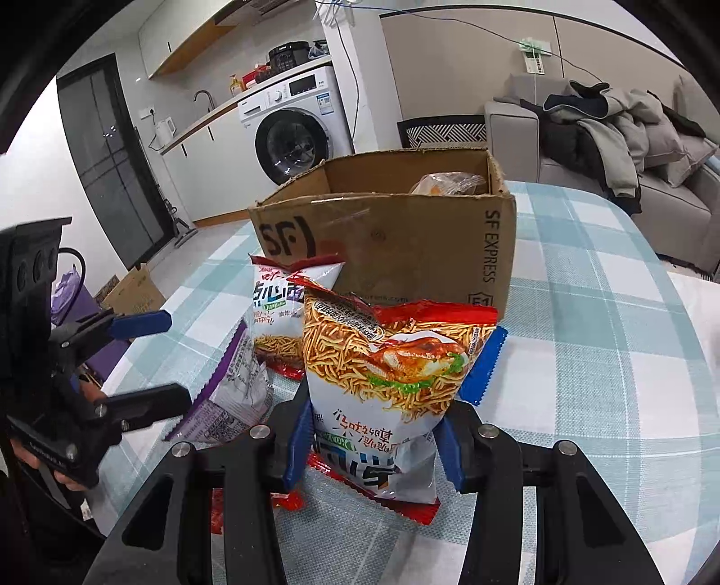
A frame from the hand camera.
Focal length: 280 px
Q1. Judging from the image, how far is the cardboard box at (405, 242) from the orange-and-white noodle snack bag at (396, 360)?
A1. Looks like 10.7 cm.

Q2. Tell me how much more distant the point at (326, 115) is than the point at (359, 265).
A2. The point at (326, 115) sits 86.7 cm further back.

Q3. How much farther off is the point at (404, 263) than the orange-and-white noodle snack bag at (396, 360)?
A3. About 9.9 cm further away.

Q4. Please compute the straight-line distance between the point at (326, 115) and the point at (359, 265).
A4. Somewhere around 127.5 cm.

